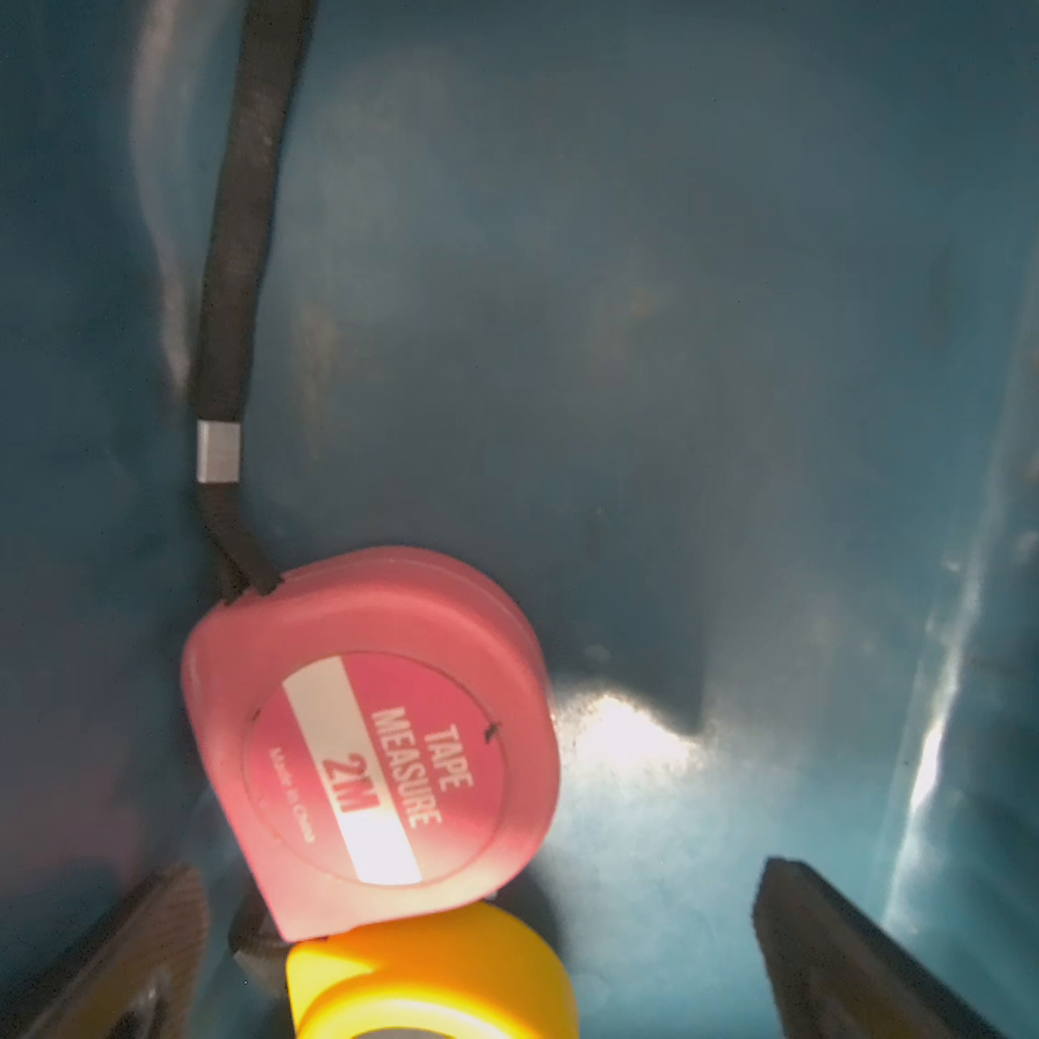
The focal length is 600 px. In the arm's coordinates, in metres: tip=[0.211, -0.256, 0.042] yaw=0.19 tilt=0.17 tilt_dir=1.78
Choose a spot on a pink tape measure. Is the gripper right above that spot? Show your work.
Pink tape measure: at (370, 743)
Going straight down, the gripper lands at: (436, 807)
Gap right in the image ≈ -0.011 m
Gap up in the image ≈ 0.011 m
Image right, in the arm's axes = (cos(yaw), sin(yaw)) = (cos(0.19), sin(0.19)) = (0.982, 0.189)
Image up, in the arm's axes = (-sin(yaw), cos(yaw)) = (-0.189, 0.982)
Move = gap right * image right + gap up * image up = -0.011 * (0.982, 0.189) + 0.011 * (-0.189, 0.982) = (-0.013, 0.009) m
New position = tip + move = (0.211, -0.256) + (-0.013, 0.009) = (0.198, -0.247) m
Distance to move = sqrt((-0.013)^2 + 0.009^2) = 0.016 m
Lined up (within 0.02 m)? 0.016 < 0.02, so yes
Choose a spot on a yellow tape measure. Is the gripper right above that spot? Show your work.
Yellow tape measure: at (428, 979)
Going straight down, the gripper lands at: (436, 807)
Gap right in the image ≈ -0.002 m
Gap up in the image ≈ -0.036 m
Image right, in the arm's axes = (cos(yaw), sin(yaw)) = (cos(0.19), sin(0.19)) = (0.982, 0.189)
Image up, in the arm's axes = (-sin(yaw), cos(yaw)) = (-0.189, 0.982)
Move = gap right * image right + gap up * image up = -0.002 * (0.982, 0.189) + (-0.036) * (-0.189, 0.982) = (0.005, -0.036) m
New position = tip + move = (0.211, -0.256) + (0.005, -0.036) = (0.216, -0.292) m
Distance to move = sqrt(0.005^2 + (-0.036)^2) = 0.036 m
Lined up (within 0.02 m)? 0.036 >= 0.02, so no
